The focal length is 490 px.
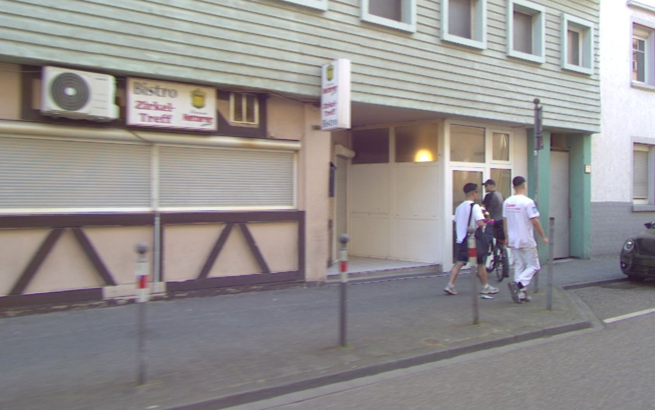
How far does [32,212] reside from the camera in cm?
579

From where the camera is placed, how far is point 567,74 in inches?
446

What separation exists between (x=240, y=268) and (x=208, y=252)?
60cm

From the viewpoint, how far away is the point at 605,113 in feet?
41.8

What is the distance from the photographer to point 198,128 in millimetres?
6809

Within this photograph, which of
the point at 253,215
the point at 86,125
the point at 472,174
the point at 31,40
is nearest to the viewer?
the point at 31,40

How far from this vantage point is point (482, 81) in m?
9.72

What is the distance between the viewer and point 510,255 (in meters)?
7.17

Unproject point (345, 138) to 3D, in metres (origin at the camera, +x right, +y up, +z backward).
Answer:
(0.41, 1.47, -11.02)

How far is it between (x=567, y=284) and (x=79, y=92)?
27.5 feet

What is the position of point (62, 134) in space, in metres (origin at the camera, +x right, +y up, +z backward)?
(-3.28, 0.84, -5.89)

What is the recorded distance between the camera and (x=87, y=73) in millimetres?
5727

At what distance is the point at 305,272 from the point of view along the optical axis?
311 inches

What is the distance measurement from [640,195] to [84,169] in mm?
14276

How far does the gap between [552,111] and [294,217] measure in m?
6.82

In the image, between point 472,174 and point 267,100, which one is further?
point 472,174

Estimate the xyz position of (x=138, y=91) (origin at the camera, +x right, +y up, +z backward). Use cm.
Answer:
(-248, 142, -623)

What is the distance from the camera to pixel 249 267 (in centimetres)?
736

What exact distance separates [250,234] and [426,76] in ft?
14.1

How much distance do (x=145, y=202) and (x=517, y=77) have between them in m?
7.94

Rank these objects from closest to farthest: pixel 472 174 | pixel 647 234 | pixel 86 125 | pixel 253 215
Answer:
pixel 86 125 < pixel 253 215 < pixel 647 234 < pixel 472 174

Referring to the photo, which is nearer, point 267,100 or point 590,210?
point 267,100

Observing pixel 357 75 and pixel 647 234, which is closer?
pixel 357 75
